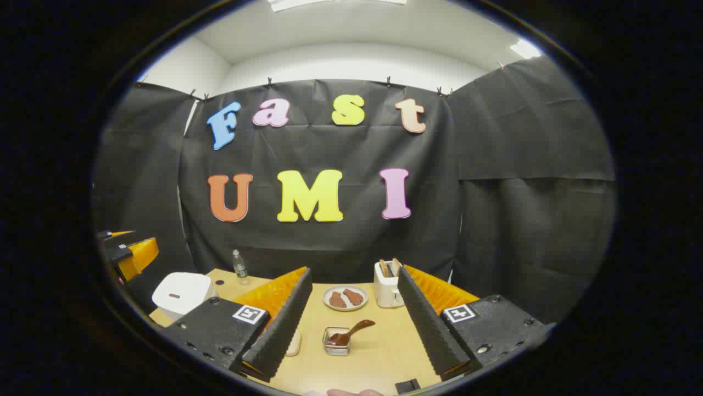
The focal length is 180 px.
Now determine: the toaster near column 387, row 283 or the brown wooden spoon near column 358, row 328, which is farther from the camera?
I think the toaster.
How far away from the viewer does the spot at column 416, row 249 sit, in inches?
37.4 inches from the camera.
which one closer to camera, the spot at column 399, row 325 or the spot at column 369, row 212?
The closer one is the spot at column 399, row 325.
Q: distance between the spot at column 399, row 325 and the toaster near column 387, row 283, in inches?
Approximately 7.9 inches.
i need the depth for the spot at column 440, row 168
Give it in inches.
The depth is 37.7 inches.
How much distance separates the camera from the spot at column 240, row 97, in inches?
Close to 31.6 inches.
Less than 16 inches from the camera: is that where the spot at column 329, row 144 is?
No.
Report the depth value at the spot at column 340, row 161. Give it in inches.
37.2 inches, roughly.
